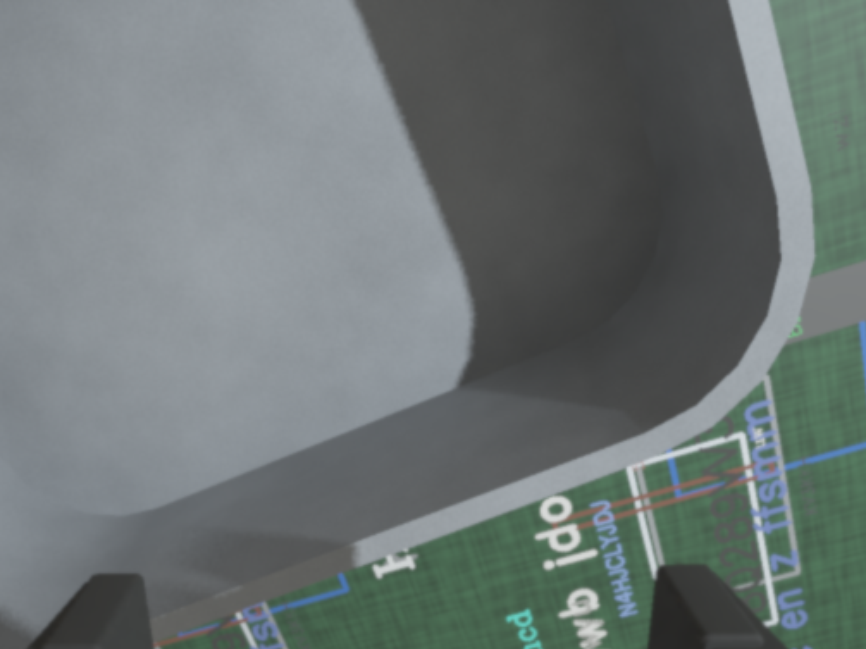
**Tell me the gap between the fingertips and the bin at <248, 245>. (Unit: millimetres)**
132 mm.

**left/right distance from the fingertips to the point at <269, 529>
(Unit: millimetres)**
Left 32 mm.

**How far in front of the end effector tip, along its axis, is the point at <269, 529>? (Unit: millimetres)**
78 mm.

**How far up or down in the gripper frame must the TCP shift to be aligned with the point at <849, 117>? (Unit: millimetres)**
Up 71 mm.

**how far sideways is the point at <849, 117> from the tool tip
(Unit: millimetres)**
Right 121 mm.

